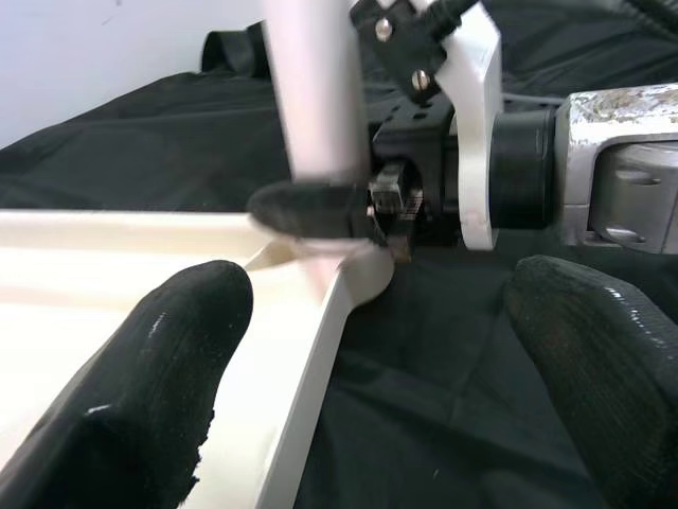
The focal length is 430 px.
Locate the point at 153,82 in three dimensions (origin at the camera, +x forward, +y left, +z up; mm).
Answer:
(608, 268, 251)

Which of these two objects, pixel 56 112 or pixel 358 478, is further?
pixel 56 112

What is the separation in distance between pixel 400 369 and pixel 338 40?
0.159 m

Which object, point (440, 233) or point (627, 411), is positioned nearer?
point (627, 411)

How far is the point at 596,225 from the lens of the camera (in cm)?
14.9

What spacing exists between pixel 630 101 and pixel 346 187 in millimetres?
100

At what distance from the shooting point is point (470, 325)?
0.241 metres

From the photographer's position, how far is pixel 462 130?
0.147 meters

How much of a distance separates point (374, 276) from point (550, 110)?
0.113 m

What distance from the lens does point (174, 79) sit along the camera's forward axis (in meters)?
0.630

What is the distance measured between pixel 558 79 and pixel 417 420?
0.439 m

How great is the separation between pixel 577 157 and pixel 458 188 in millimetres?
40

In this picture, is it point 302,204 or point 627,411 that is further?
point 302,204

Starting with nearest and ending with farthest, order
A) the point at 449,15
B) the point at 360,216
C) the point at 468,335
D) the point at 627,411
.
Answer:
1. the point at 627,411
2. the point at 449,15
3. the point at 360,216
4. the point at 468,335

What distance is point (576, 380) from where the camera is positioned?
2.93 inches

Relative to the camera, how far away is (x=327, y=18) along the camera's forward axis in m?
0.148

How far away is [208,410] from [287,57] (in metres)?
0.130

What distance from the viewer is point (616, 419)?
65 millimetres

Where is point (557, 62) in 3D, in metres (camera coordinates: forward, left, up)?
(0.503, -0.258, 0.232)

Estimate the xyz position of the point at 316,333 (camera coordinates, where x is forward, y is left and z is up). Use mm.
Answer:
(189, 11, -33)

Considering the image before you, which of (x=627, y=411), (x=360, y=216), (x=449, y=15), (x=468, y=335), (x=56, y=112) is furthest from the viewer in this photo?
(x=56, y=112)

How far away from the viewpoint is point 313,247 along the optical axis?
0.682ft

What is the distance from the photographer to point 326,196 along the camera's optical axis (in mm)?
174
